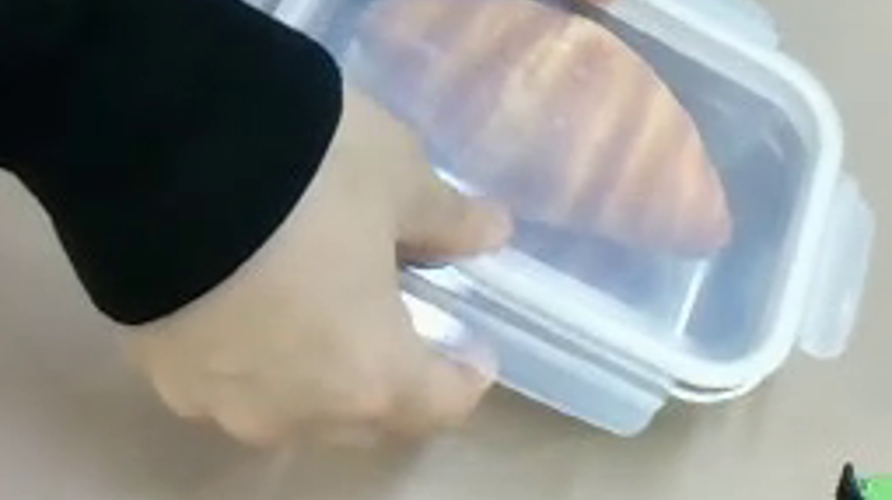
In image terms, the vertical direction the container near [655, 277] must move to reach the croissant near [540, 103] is up.
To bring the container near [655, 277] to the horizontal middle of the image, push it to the left.
